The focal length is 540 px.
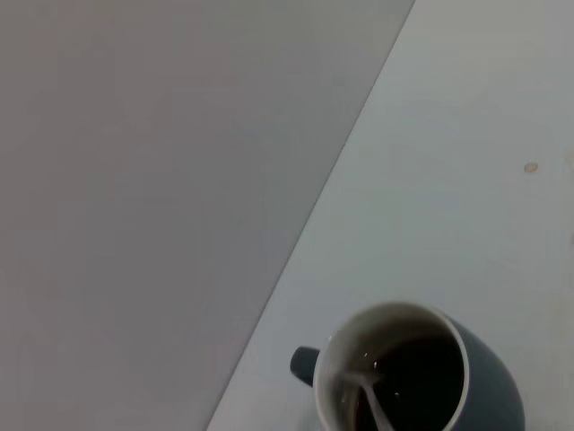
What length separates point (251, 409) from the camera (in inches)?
16.03

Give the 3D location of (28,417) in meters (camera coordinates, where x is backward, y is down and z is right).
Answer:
(-0.314, 0.113, -0.144)

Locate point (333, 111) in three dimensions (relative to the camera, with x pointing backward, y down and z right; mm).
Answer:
(-485, -94, 46)

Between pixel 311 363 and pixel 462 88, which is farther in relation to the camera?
pixel 462 88

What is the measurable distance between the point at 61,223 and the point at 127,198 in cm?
4.5

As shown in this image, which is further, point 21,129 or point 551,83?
point 551,83

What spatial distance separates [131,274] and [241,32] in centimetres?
18.9

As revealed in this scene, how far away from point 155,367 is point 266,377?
85 millimetres

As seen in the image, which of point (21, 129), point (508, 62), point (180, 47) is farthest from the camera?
point (508, 62)

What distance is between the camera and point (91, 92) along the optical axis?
1.045ft

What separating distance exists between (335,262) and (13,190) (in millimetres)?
238

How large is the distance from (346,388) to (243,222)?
16.9 centimetres

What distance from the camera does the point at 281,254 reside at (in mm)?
458

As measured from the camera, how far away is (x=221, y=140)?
397 millimetres

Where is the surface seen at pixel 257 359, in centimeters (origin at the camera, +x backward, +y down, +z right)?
(-42.8, 11.1, -1.8)

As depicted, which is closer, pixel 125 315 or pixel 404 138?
pixel 125 315

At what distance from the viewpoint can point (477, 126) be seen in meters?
0.425

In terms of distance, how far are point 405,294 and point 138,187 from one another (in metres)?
0.195

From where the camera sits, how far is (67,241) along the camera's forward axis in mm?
319

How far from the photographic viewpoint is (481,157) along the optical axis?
407 millimetres

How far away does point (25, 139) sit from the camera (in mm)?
293

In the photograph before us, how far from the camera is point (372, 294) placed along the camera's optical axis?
39.8cm

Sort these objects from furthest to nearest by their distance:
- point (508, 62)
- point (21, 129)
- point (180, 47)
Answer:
point (508, 62) > point (180, 47) > point (21, 129)
